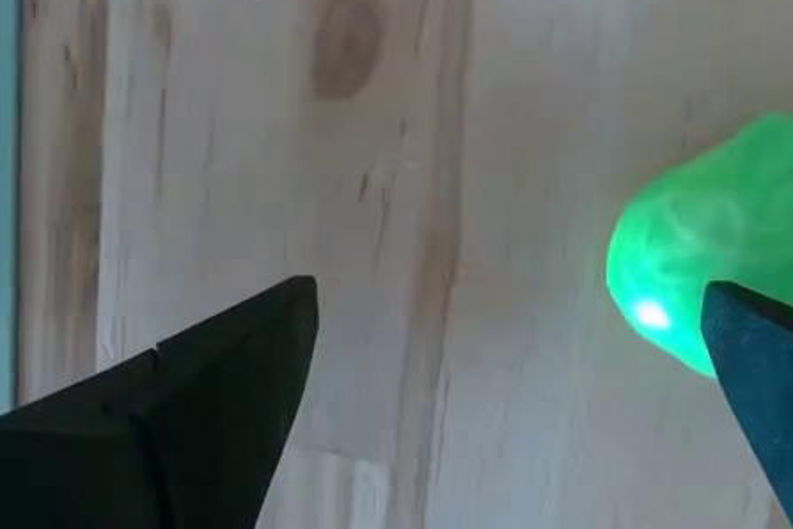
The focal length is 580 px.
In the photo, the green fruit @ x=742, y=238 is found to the right of the gripper.
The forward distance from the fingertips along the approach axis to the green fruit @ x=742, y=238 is 8 mm.
